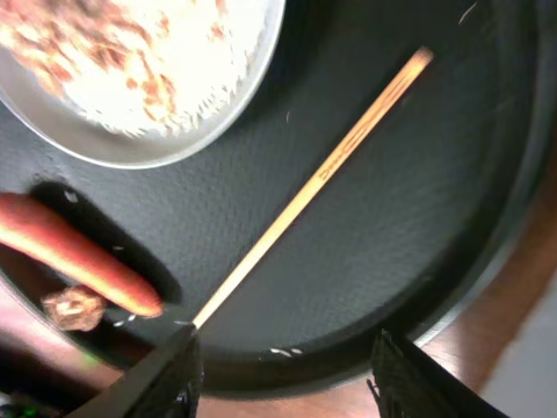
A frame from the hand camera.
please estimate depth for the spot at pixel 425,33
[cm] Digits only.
17
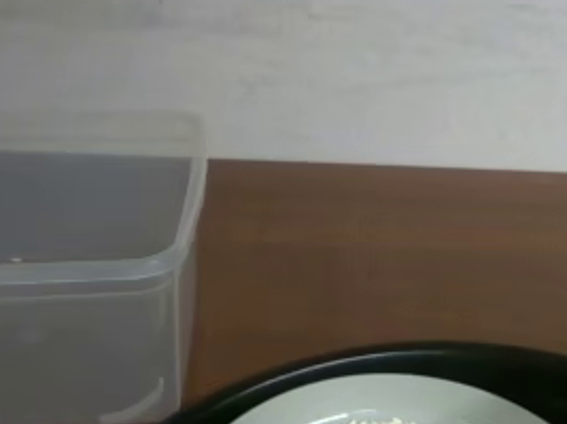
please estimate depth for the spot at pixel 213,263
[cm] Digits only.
47
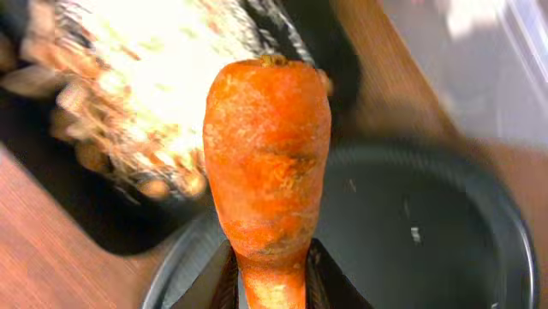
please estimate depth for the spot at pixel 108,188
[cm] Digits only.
19
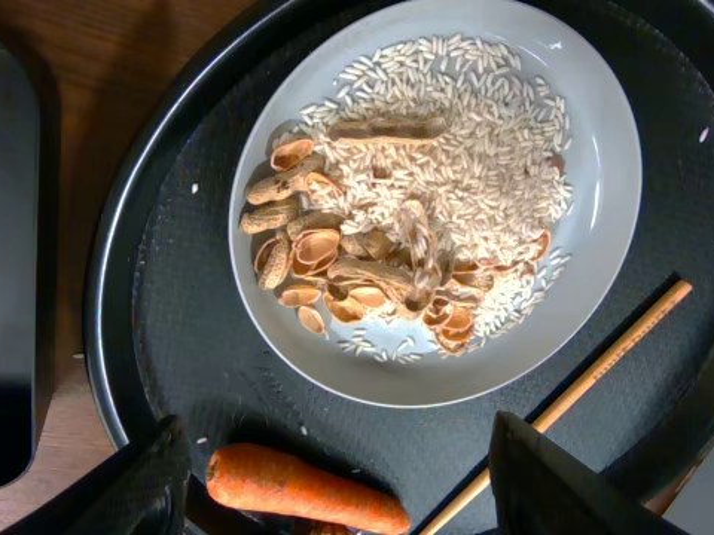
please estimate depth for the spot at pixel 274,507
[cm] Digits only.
24
